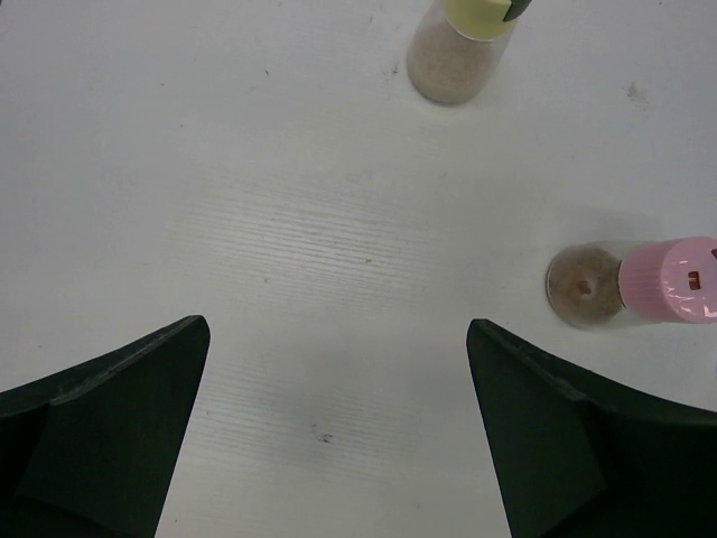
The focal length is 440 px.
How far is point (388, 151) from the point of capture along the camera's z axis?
1.065 ft

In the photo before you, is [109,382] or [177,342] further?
[177,342]

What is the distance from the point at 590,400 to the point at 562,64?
0.343 meters

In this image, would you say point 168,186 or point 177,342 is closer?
point 177,342

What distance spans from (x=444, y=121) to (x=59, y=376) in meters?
0.304

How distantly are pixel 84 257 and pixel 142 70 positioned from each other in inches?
5.58

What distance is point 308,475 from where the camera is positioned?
0.308m

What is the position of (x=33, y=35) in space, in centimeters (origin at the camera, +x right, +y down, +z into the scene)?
(-23.0, -17.3, 31.1)

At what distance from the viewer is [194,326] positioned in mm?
137

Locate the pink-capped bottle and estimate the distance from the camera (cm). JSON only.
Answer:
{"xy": [627, 286], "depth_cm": 24.6}

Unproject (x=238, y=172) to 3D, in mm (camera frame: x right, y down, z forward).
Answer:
(-84, -75, 316)

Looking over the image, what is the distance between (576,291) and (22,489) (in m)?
0.313

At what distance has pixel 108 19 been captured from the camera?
1.035 feet

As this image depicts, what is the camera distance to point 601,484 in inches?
2.78

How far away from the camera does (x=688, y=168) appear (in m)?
0.341

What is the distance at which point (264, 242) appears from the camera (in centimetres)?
31.5

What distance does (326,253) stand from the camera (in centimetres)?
31.7

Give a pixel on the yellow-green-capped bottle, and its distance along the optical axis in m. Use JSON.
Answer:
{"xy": [459, 46], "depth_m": 0.268}

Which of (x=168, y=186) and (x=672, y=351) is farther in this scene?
(x=672, y=351)
